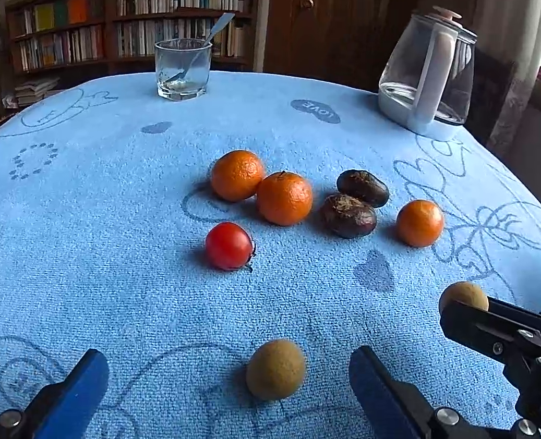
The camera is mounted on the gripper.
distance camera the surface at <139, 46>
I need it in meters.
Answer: 1.537 meters
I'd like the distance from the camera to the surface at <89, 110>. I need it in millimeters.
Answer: 340 millimeters
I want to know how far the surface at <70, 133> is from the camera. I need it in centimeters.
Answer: 28.6 centimeters
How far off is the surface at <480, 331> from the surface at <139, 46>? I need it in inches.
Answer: 76.7 inches
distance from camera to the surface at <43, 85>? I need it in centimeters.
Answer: 158.6 centimeters
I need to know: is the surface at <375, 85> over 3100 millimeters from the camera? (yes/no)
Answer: no
